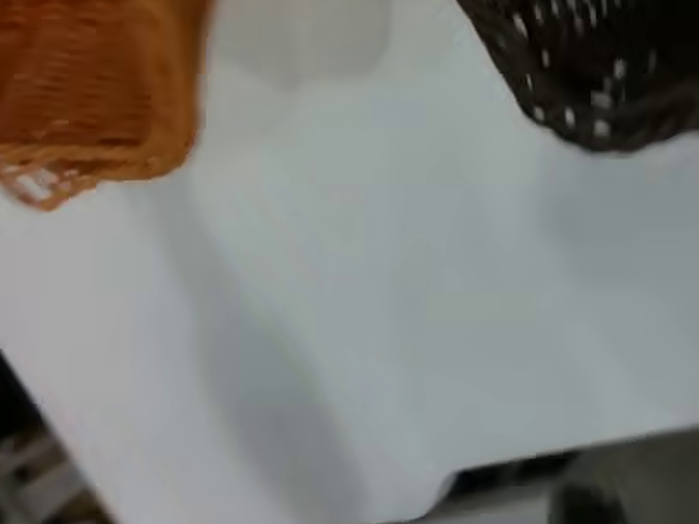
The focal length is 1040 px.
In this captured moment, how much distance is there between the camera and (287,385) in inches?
26.79

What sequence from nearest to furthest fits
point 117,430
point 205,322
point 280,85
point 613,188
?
point 613,188 < point 280,85 < point 205,322 < point 117,430

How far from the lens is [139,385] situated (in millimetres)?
834

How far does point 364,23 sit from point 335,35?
0.073 ft

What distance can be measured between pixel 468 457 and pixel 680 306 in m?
0.19

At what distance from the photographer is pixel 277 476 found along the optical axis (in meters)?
0.75

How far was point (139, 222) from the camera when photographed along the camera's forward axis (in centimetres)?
71.6

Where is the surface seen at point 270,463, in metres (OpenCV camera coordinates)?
(-0.056, 0.143, 0.746)

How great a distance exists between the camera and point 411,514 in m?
0.65

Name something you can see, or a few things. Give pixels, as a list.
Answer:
- brown basket (33, 9)

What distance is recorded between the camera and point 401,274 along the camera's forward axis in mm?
551

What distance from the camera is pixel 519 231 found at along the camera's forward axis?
477 mm

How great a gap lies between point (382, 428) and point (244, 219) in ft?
0.49

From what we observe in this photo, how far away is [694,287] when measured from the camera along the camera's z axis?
1.394ft

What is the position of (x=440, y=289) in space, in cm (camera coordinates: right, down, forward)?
(4.7, 1.4, 53.5)

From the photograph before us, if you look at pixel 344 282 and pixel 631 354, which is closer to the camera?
pixel 631 354

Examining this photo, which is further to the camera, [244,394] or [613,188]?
[244,394]

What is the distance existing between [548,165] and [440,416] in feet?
0.62
